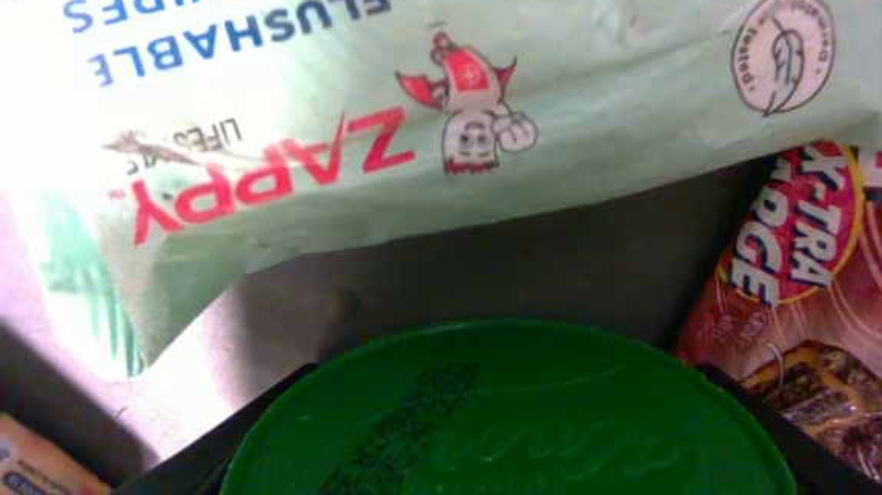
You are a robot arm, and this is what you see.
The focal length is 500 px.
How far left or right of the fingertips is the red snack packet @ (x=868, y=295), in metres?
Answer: 0.060 metres right
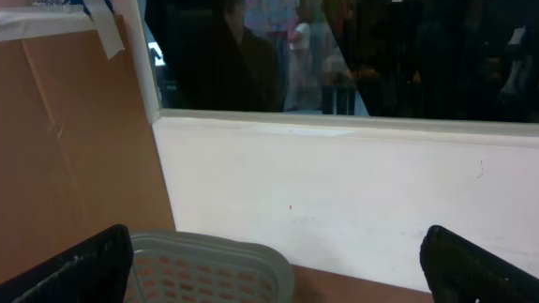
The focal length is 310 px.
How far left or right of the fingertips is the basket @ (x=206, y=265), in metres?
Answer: 0.099 metres left
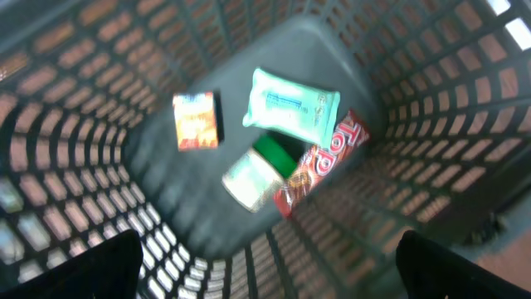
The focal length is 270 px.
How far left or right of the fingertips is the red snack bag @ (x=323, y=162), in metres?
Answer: 0.080 metres right
